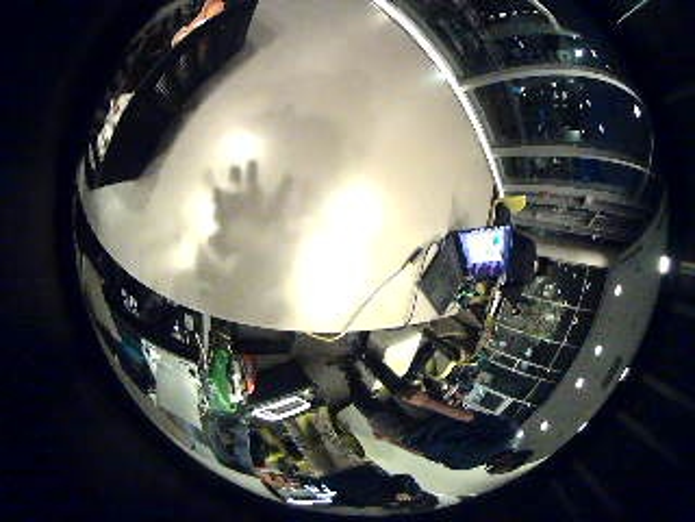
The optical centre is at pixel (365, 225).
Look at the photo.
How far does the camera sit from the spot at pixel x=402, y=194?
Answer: 429 mm
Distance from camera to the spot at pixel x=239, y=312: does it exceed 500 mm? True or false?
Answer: false
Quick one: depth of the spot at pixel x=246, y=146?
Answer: 209 mm
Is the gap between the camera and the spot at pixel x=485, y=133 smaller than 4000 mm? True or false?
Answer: true
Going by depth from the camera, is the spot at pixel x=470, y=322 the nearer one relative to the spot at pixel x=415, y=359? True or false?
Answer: true
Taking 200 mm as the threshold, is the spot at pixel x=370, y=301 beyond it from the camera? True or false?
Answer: true
